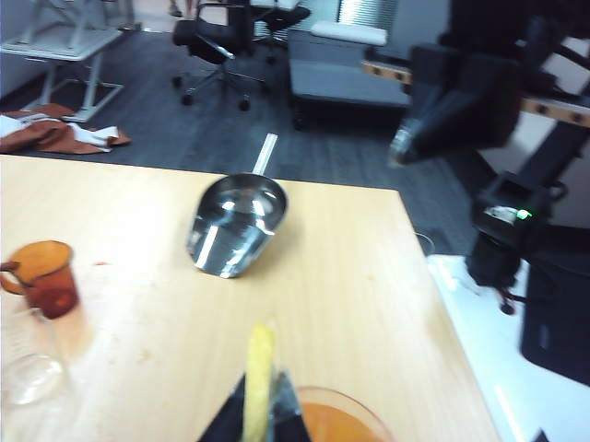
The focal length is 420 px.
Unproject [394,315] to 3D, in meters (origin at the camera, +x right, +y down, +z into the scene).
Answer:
(0.109, 0.112, 0.500)

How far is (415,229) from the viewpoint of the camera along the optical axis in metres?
2.028

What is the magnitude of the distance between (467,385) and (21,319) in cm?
46.5

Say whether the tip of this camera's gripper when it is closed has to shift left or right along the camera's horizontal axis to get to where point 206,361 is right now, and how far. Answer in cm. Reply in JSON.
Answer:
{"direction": "left", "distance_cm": 8.6}

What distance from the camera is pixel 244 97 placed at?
10.403 ft

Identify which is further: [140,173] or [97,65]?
[97,65]

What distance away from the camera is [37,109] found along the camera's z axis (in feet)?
8.431

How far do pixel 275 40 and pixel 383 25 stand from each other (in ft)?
3.569

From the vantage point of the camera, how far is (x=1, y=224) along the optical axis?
0.554 meters

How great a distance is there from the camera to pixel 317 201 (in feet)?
2.265

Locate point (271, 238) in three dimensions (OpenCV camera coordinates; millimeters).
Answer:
(-45, 24, 593)

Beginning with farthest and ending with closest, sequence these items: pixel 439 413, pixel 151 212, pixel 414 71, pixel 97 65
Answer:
pixel 97 65
pixel 151 212
pixel 439 413
pixel 414 71

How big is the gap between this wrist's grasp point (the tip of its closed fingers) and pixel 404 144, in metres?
0.194

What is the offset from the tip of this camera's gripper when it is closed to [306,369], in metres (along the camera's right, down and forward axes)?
(0.013, 0.112, 0.329)

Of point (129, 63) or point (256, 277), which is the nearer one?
point (256, 277)

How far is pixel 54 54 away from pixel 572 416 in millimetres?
2881

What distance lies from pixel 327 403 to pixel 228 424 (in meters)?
0.113

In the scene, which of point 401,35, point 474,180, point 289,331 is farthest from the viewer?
point 401,35

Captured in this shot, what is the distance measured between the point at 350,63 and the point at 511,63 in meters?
3.461

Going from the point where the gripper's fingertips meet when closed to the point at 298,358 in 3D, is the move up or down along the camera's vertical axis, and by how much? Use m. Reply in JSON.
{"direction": "down", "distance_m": 0.104}

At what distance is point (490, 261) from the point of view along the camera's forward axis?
1.732 feet

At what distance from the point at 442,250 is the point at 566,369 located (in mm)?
1500

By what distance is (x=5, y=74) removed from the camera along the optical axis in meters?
2.685

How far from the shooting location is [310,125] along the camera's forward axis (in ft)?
9.656

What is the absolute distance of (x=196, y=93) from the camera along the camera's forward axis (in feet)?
10.550

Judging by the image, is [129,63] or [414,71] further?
[129,63]

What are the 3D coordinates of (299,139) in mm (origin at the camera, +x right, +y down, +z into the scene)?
(-25, -541, 2733)
